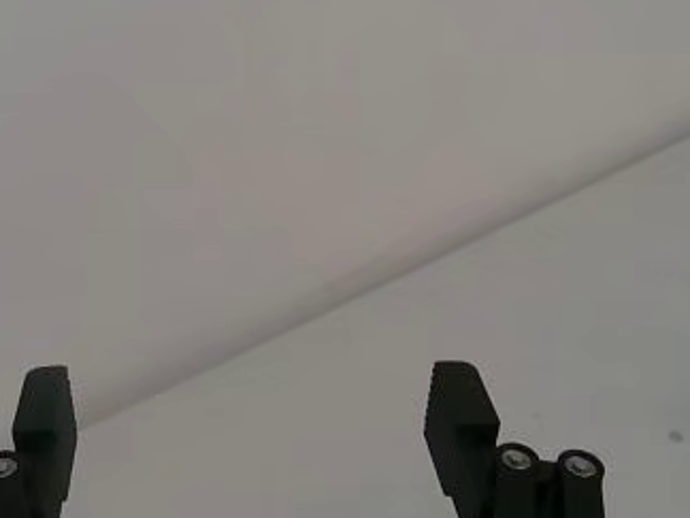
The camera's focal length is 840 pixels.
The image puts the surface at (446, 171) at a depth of 445 mm.
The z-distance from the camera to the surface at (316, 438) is 326 mm.
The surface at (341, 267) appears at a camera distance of 424 mm.
